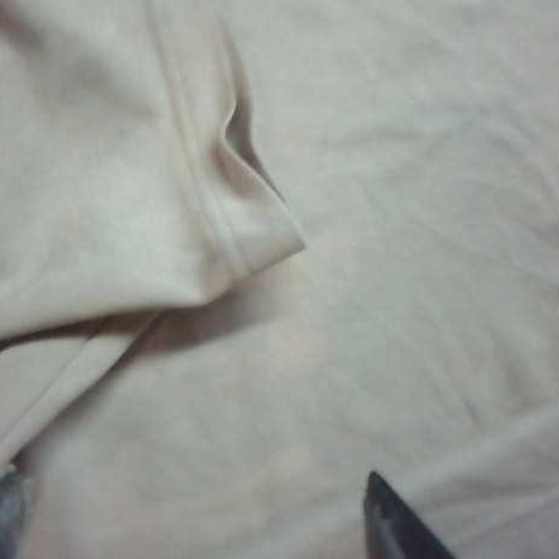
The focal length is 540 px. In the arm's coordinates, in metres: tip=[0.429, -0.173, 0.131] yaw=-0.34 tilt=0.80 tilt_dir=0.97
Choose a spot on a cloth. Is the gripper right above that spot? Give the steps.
Cloth: at (38, 241)
Going straight down, the gripper lands at: (139, 453)
Error right in the image ≈ -0.039 m
Error up in the image ≈ 0.068 m
Image right, in the arm's axes = (cos(yaw), sin(yaw)) = (cos(-0.34), sin(-0.34)) = (0.943, -0.333)
Image up, in the arm's axes = (-sin(yaw), cos(yaw)) = (0.333, 0.943)
Move = error right × image right + error up × image up = -0.039 × (0.943, -0.333) + 0.068 × (0.333, 0.943) = (-0.014, 0.077) m
Target = tip + move = (0.429, -0.173) + (-0.014, 0.077) = (0.415, -0.096) m
Length of the move = √((-0.014)² + 0.077²) = 0.078 m
Lined up (within 0.02 m)? 0.078 ≥ 0.02, so no
